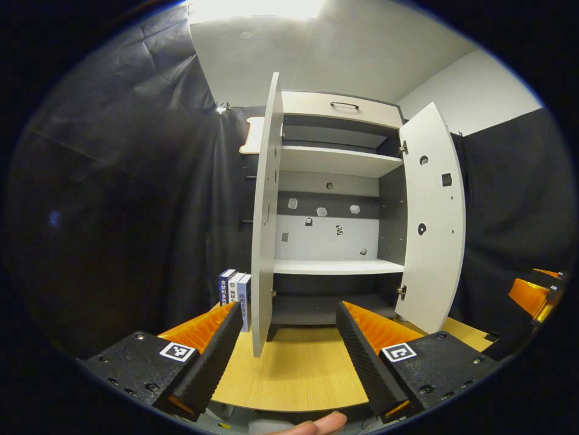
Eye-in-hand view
pixel 294,283 observed depth: 85.1 cm
point-to-point distance pixel 157,318–pixel 294,283: 63.3 cm
pixel 242,304 depth: 63.4 cm
lens-to-pixel 189,284 distance: 76.7 cm
closer to camera (pixel 447,241 vs pixel 157,318): pixel 447,241
